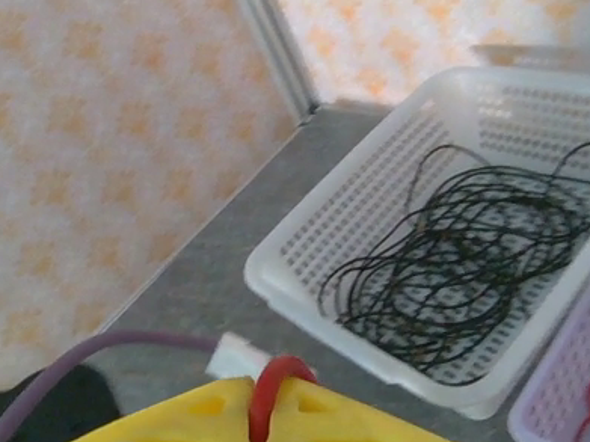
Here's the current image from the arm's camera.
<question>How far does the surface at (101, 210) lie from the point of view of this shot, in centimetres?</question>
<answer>Roughly 78.7 cm</answer>
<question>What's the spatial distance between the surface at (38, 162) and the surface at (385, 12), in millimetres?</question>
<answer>Roughly 474 mm</answer>
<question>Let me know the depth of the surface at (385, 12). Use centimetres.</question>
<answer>Roughly 73.9 cm</answer>
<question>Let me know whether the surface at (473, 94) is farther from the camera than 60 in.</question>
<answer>Nope</answer>
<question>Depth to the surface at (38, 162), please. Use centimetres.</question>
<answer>Roughly 71.1 cm</answer>
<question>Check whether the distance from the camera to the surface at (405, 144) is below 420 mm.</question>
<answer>Nope</answer>
